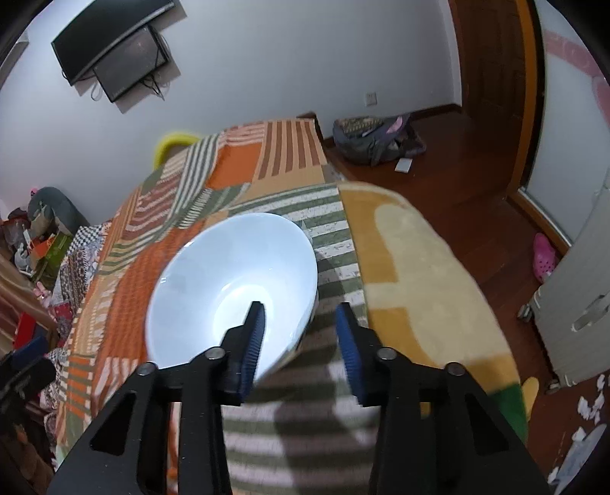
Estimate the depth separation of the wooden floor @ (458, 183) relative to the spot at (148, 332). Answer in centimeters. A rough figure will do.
81
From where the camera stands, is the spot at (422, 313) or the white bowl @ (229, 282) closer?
spot at (422, 313)
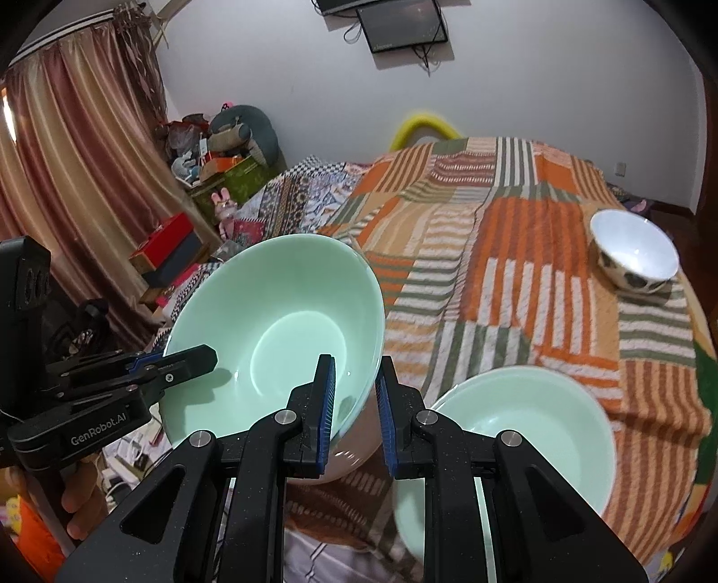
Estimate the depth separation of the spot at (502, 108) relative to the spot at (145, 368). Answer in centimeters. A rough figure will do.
89
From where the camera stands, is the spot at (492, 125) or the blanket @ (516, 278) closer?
blanket @ (516, 278)
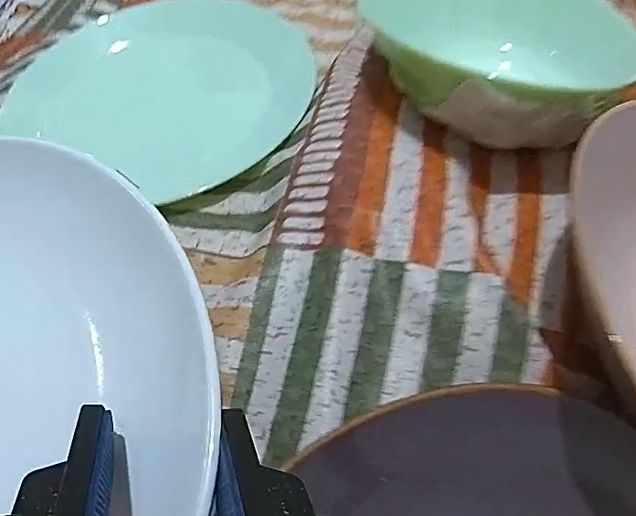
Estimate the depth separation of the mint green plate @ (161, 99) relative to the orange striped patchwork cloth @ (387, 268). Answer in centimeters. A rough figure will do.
10
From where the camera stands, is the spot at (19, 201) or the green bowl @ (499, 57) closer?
spot at (19, 201)
